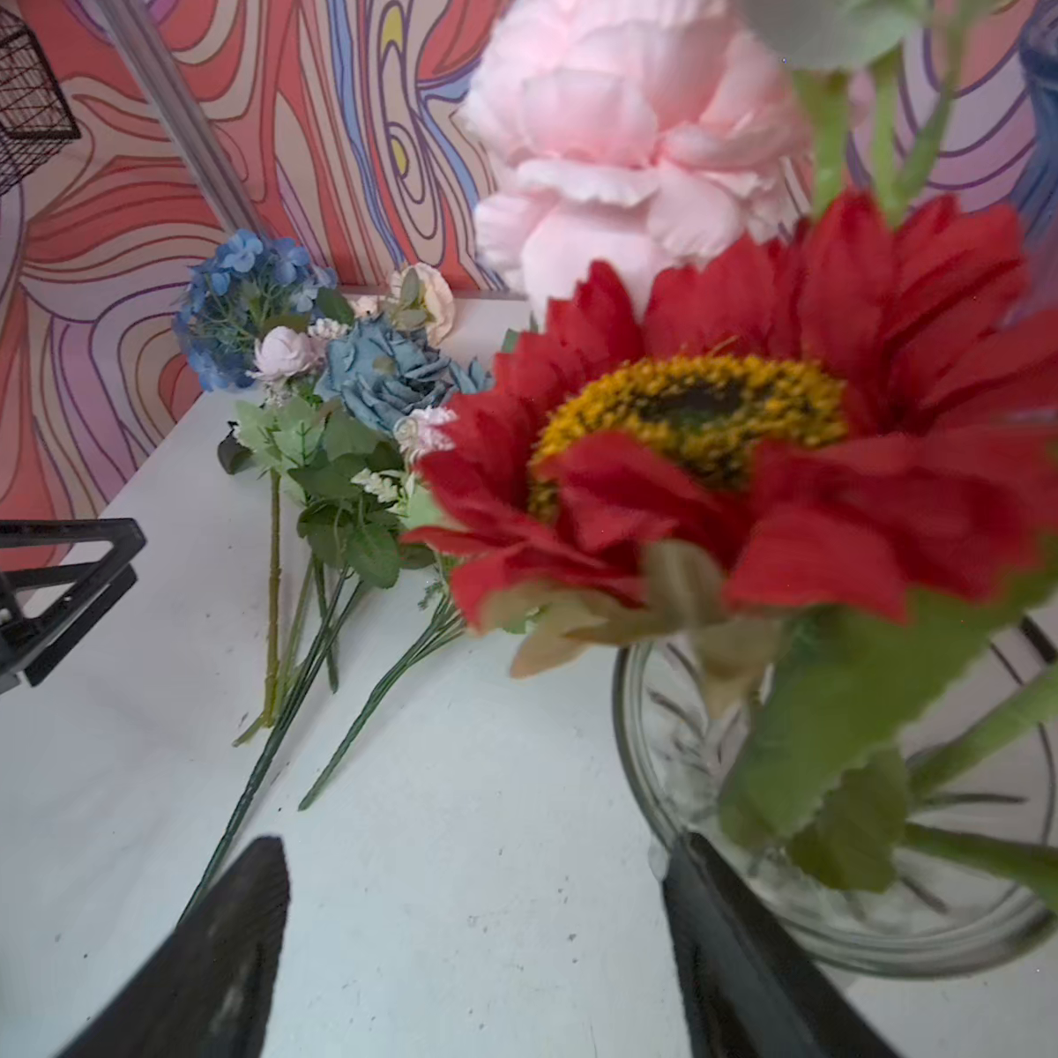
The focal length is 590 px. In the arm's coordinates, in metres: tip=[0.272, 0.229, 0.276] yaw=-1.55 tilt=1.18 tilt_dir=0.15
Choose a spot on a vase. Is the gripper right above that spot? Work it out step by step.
Vase: at (953, 920)
Spot straight below the gripper: (624, 987)
Gap right in the picture ≈ 0.082 m
Gap up in the picture ≈ -0.005 m, ignoring height (the point only appears above the landing spot because of the viewpoint)
Picture right, in the arm's axes = (cos(yaw), sin(yaw)) = (cos(-1.55), sin(-1.55)) = (0.021, -1.000)
Picture up, in the arm's axes = (-sin(yaw), cos(yaw)) = (1.000, 0.021)
Move = gap right × picture right + gap up × picture up = 0.082 × (0.021, -1.000) + (-0.005) × (1.000, 0.021) = (-0.003, -0.082) m
Goal = tip + move = (0.272, 0.229) + (-0.003, -0.082) = (0.269, 0.147) m
Length of the move = √((-0.003)² + (-0.082)²) = 0.082 m
Lined up (within 0.02 m)? 0.082 ≥ 0.02, so no
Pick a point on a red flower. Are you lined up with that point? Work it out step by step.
Red flower: at (812, 424)
Spot straight below the gripper: (624, 987)
Gap right in the picture ≈ 0.062 m
Gap up in the picture ≈ 0.044 m
Picture right, in the arm's axes = (cos(yaw), sin(yaw)) = (cos(-1.55), sin(-1.55)) = (0.021, -1.000)
Picture up, in the arm's axes = (-sin(yaw), cos(yaw)) = (1.000, 0.021)
Move = gap right × picture right + gap up × picture up = 0.062 × (0.021, -1.000) + 0.044 × (1.000, 0.021) = (0.045, -0.061) m
Goal = tip + move = (0.272, 0.229) + (0.045, -0.061) = (0.317, 0.168) m
Length of the move = √(0.045² + (-0.061)²) = 0.076 m
Lined up (within 0.02 m)? 0.076 ≥ 0.02, so no
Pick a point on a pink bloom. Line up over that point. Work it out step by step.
Pink bloom: at (629, 112)
Spot straight below the gripper: (624, 987)
Gap right in the picture ≈ 0.047 m
Gap up in the picture ≈ 0.092 m
Picture right, in the arm's axes = (cos(yaw), sin(yaw)) = (cos(-1.55), sin(-1.55)) = (0.021, -1.000)
Picture up, in the arm's axes = (-sin(yaw), cos(yaw)) = (1.000, 0.021)
Move = gap right × picture right + gap up × picture up = 0.047 × (0.021, -1.000) + 0.092 × (1.000, 0.021) = (0.093, -0.045) m
Goal = tip + move = (0.272, 0.229) + (0.093, -0.045) = (0.365, 0.184) m
Length of the move = √(0.093² + (-0.045)²) = 0.103 m
Already lined up (within 0.02 m)? 0.103 ≥ 0.02, so no
